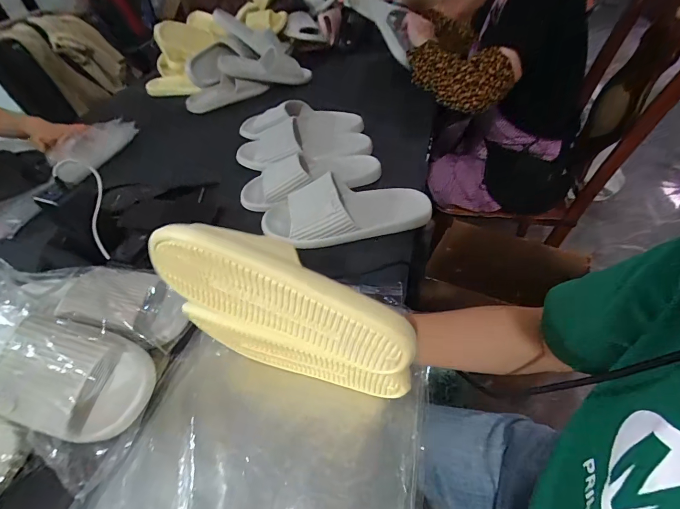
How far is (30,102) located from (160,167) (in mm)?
643

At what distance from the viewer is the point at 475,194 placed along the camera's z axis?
3.539 feet

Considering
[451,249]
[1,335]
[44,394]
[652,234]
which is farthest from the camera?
[652,234]

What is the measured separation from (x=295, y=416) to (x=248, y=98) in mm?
962

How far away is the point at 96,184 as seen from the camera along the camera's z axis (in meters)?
0.52

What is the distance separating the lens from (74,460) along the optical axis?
13.18 inches

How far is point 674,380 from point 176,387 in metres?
0.44

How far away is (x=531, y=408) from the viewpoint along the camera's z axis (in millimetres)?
601

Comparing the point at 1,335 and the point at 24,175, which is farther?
the point at 24,175

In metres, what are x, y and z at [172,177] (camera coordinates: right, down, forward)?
(-0.511, -0.236, 1.061)

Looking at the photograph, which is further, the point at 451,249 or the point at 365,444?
the point at 451,249

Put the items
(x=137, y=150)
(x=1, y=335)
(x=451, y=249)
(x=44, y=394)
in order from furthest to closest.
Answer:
(x=451, y=249), (x=137, y=150), (x=1, y=335), (x=44, y=394)

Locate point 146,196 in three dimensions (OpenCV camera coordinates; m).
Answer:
(-0.368, -0.111, 0.662)

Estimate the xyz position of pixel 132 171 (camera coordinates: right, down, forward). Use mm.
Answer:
(-624, -250, 1047)

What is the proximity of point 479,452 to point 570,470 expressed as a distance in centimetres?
19.7

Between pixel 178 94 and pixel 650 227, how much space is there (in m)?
2.48

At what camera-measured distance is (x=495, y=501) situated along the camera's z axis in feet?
1.52

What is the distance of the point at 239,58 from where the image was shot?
102.9 centimetres

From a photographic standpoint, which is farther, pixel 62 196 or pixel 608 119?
pixel 608 119

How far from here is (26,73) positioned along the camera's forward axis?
120.5 centimetres

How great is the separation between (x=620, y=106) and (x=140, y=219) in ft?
4.45

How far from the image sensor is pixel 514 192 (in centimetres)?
109.2

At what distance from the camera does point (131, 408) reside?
1.199 ft
